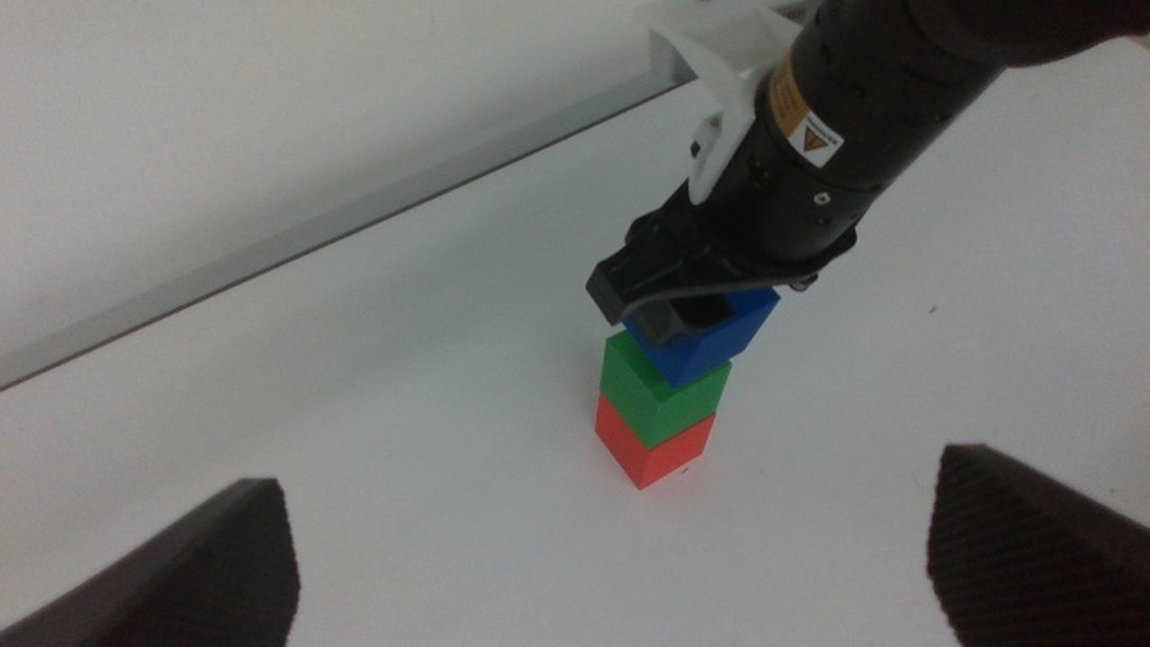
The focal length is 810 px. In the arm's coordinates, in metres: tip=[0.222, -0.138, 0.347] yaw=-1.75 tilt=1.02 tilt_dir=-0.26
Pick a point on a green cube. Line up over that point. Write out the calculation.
Green cube: at (660, 410)
Where the gripper would land: below the picture
Error right in the picture ≈ 0.069 m
Error up in the picture ≈ 0.171 m
Picture right, in the arm's axes = (cos(yaw), sin(yaw)) = (cos(-1.75), sin(-1.75)) = (-0.178, -0.984)
Picture up, in the arm's axes = (-sin(yaw), cos(yaw)) = (0.984, -0.178)
Move = error right × picture right + error up × picture up = 0.069 × (-0.178, -0.984) + 0.171 × (0.984, -0.178) = (0.156, -0.098) m
Goal = tip + move = (0.222, -0.138) + (0.156, -0.098) = (0.378, -0.236) m
Length of the move = √(0.156² + (-0.098)²) = 0.184 m
Already lined up (within 0.02 m)? 0.184 ≥ 0.02, so no
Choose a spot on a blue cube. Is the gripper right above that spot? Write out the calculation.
Blue cube: at (689, 358)
Where the gripper would land: below the picture
Error right in the picture ≈ 0.075 m
Error up in the picture ≈ 0.172 m
Picture right, in the arm's axes = (cos(yaw), sin(yaw)) = (cos(-1.75), sin(-1.75)) = (-0.178, -0.984)
Picture up, in the arm's axes = (-sin(yaw), cos(yaw)) = (0.984, -0.178)
Move = error right × picture right + error up × picture up = 0.075 × (-0.178, -0.984) + 0.172 × (0.984, -0.178) = (0.156, -0.104) m
Goal = tip + move = (0.222, -0.138) + (0.156, -0.104) = (0.378, -0.242) m
Length of the move = √(0.156² + (-0.104)²) = 0.187 m
Lined up (within 0.02 m)? 0.187 ≥ 0.02, so no
